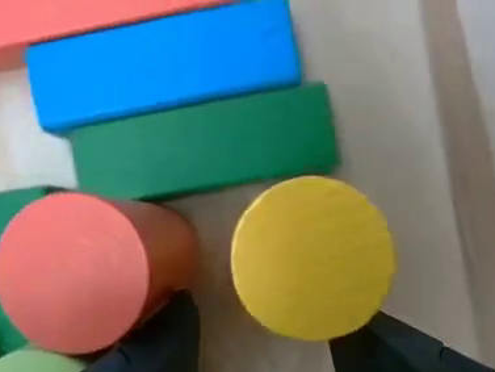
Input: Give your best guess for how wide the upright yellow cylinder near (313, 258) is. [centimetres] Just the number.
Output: 2.8
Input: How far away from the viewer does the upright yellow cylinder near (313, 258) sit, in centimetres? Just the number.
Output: 7.2
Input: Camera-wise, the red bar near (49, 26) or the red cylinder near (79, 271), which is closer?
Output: red cylinder
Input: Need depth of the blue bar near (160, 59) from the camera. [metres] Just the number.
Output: 0.119
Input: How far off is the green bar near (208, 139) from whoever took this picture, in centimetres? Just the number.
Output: 12.1
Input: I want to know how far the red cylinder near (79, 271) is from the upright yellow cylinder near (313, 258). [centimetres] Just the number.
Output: 4.1
